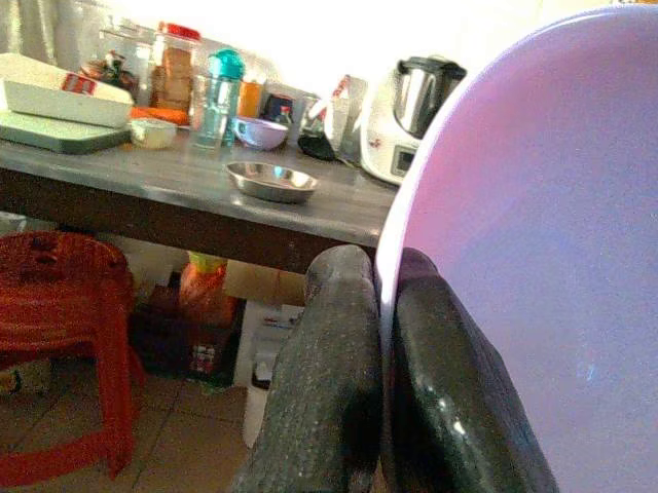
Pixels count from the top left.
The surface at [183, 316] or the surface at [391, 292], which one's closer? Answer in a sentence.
The surface at [391, 292] is closer.
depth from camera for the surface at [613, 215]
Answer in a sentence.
That's 13.3 centimetres.
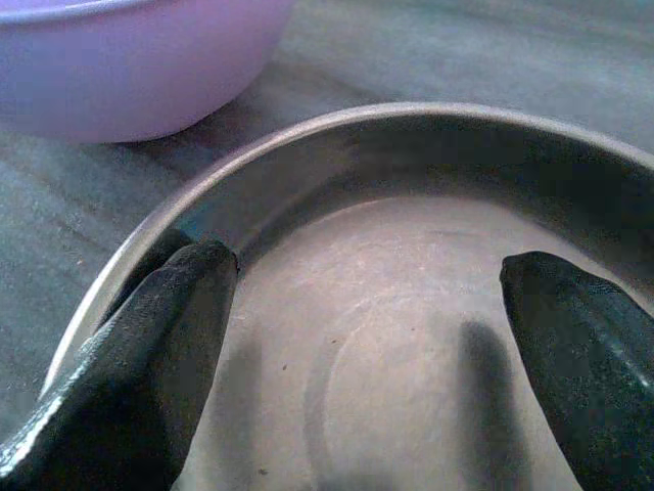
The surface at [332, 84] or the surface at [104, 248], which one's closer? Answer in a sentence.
The surface at [104, 248] is closer.
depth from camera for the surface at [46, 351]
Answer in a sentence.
That's 9.9 centimetres.
